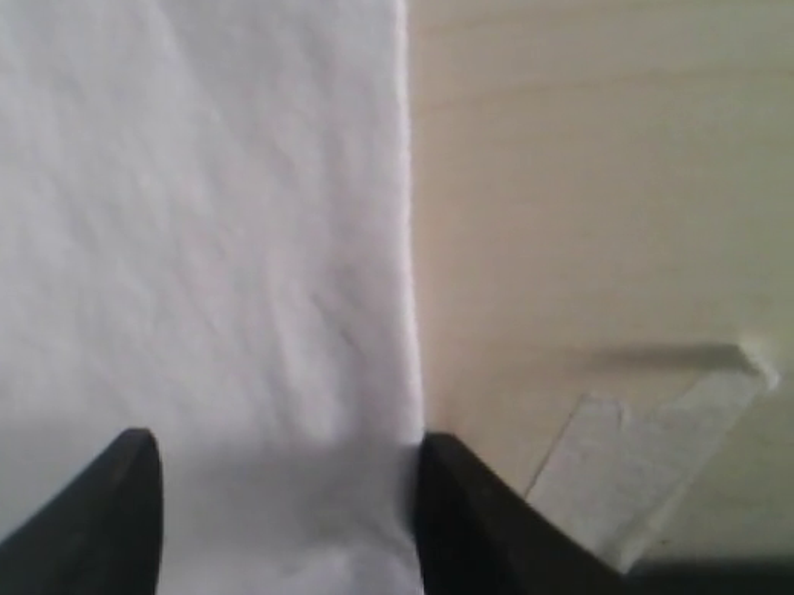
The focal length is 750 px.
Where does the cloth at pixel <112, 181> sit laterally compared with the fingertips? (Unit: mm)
26 mm left
